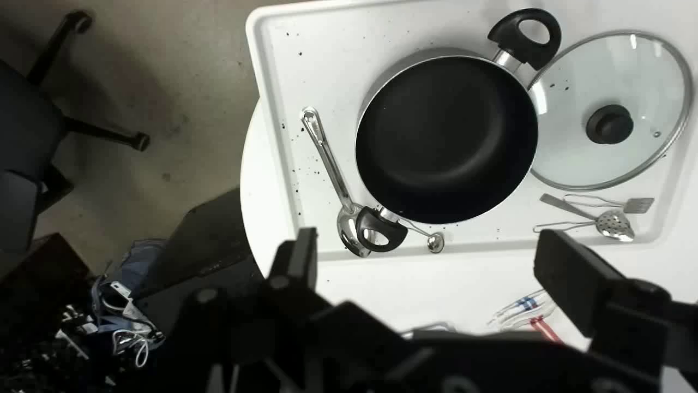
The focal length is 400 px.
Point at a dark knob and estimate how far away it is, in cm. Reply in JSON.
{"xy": [609, 124], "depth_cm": 59.1}
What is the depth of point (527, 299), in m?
0.814
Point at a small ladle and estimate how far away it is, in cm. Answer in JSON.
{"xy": [323, 149], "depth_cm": 67.9}
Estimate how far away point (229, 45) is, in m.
1.347
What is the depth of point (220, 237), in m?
1.318
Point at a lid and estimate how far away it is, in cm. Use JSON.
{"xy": [612, 91], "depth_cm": 60.1}
